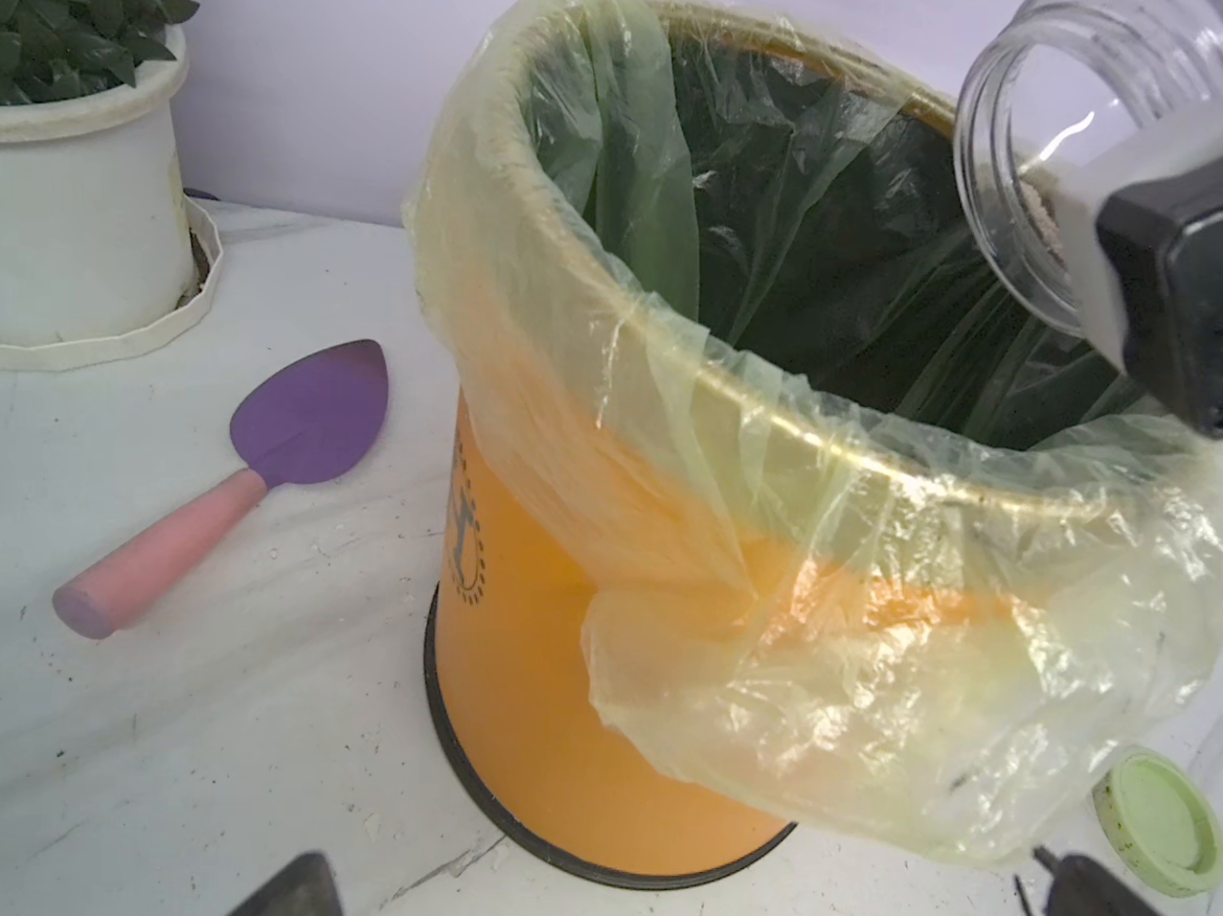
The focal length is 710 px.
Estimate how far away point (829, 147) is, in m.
0.290
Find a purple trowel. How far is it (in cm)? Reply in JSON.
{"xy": [313, 415], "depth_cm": 40.6}
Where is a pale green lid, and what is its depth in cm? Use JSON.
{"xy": [1156, 816], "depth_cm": 43.8}
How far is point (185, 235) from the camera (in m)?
0.408
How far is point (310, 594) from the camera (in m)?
0.353
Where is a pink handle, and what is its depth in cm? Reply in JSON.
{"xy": [131, 576], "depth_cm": 30.1}
